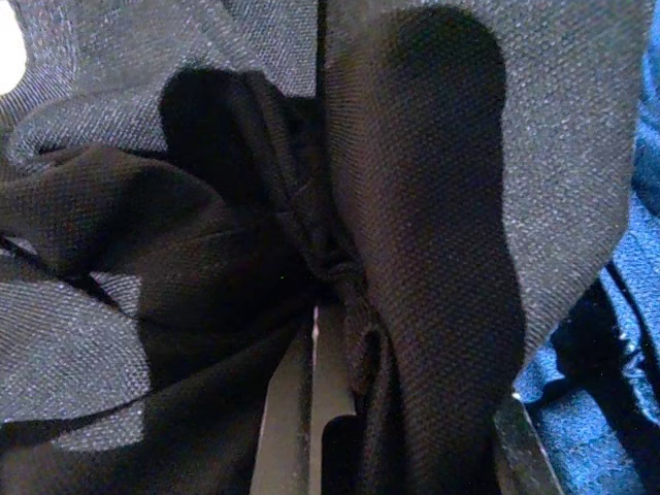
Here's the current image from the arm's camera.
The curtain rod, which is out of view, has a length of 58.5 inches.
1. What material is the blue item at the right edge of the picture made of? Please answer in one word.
Fabric
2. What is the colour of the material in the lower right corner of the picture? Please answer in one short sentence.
The material is blue.
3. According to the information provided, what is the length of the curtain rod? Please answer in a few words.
58.5 inches
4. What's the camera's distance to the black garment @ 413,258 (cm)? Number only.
6.6
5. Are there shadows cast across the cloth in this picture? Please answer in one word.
Yes
